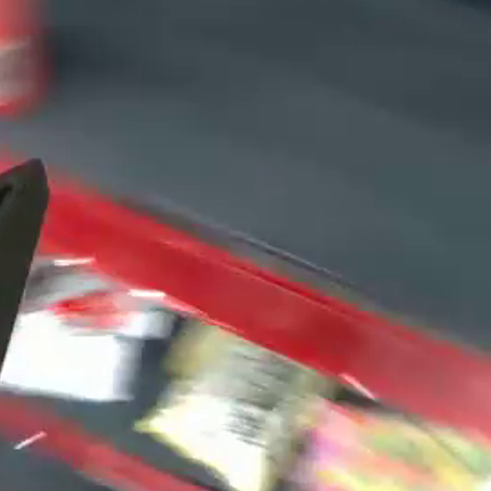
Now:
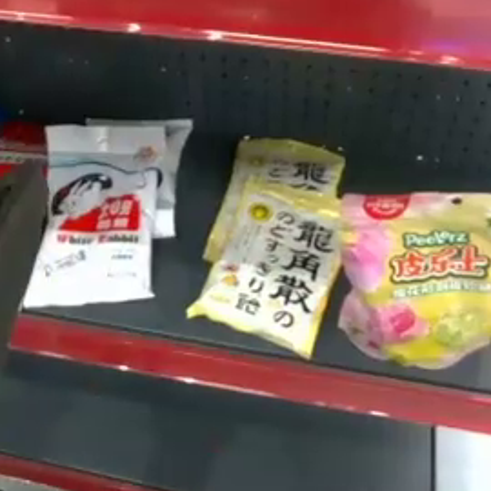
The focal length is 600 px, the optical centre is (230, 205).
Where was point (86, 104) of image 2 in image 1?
hidden
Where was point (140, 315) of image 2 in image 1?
[93, 419]
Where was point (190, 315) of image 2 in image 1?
[136, 430]
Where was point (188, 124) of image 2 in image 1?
hidden
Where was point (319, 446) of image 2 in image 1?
out of view
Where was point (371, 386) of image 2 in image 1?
out of view
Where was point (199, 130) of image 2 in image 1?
hidden
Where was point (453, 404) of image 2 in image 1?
out of view
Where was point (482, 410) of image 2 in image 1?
out of view
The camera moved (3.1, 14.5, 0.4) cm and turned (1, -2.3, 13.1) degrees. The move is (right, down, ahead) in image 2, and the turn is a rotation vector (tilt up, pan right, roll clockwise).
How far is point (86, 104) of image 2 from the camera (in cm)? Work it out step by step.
Match in image 1: hidden, so can't triangulate
Depth by eye ~ 79.9 cm
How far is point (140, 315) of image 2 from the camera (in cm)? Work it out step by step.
Match in image 1: (93, 419)
Lens distortion: small
Without the rotation = (93, 419) rotated by (-1, 2.3, -13.1) degrees = (170, 452)
Disparity in y = 452 - 315 = 137 px
Pixels from centre = 452 - 205 = 247 px
Depth = (focal length * move down - pixels from centre * move ahead) / disparity = (600 * 14.5 - 247 * 0.4) / 137 = (8700 - 98.8) / 137 = 8601.2 / 137 = 62.8 cm
